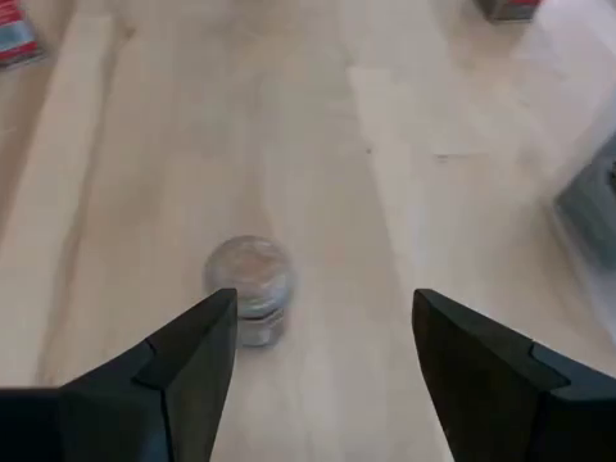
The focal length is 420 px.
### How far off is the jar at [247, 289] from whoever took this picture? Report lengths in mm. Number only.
185

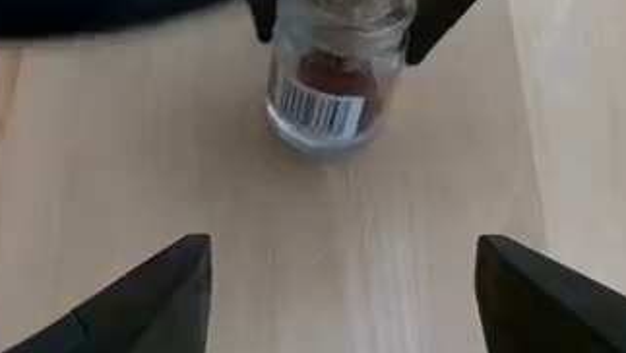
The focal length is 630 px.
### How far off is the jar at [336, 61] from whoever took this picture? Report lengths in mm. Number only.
183

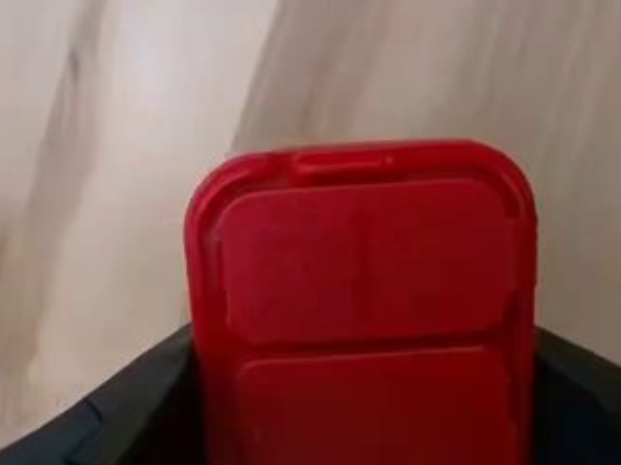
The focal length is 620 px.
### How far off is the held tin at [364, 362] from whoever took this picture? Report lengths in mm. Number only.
84

